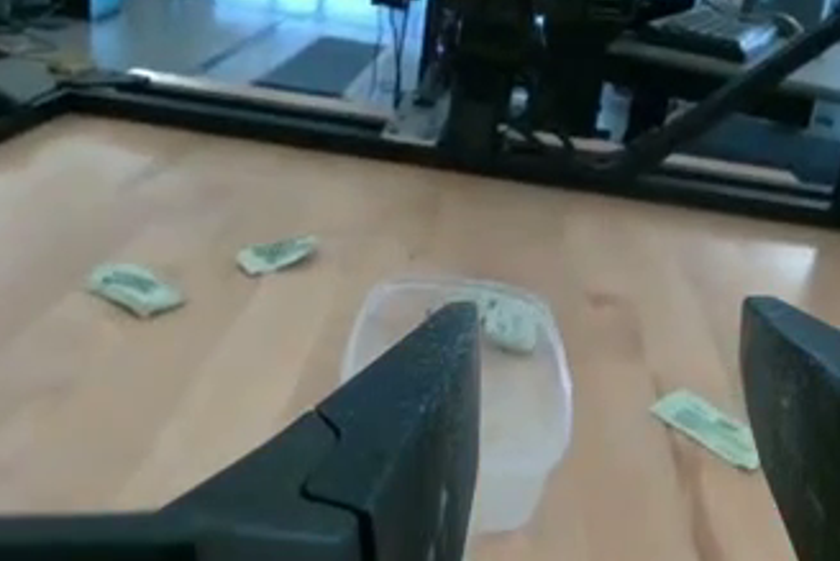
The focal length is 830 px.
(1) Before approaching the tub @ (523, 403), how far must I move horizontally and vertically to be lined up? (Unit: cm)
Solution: 1.4 centimetres to the left and 19.7 centimetres down, then it's aligned.
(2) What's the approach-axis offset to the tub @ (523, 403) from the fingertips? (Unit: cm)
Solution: It's 26.4 centimetres.
